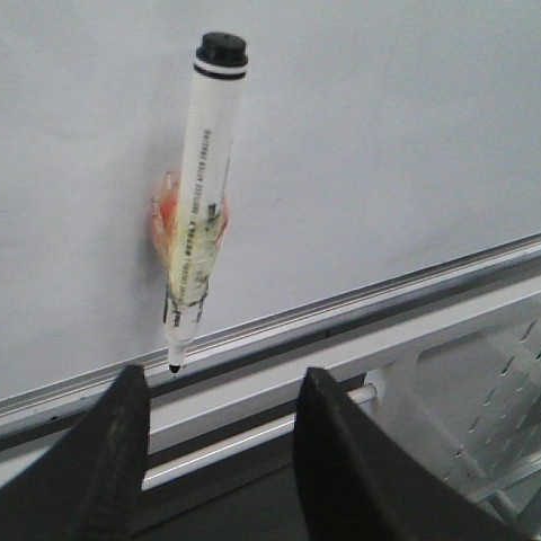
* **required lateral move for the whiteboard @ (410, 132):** right
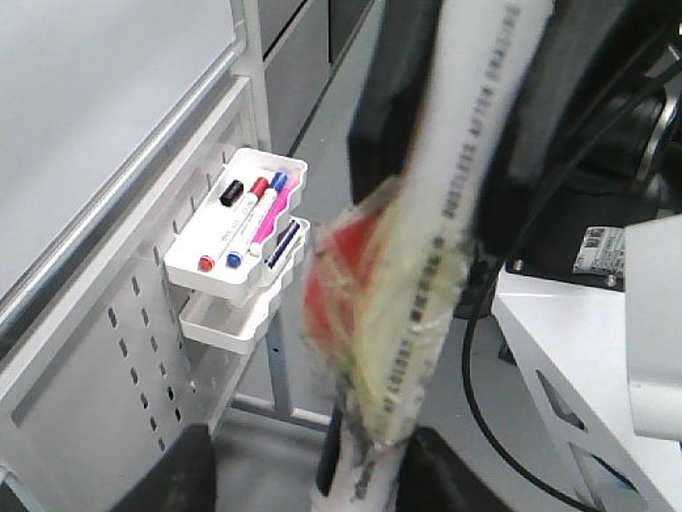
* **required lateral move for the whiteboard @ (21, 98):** left
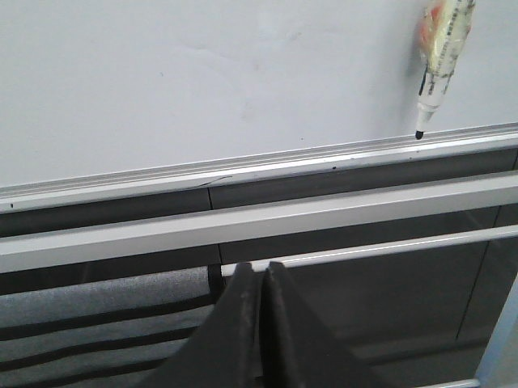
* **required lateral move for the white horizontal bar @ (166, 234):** left
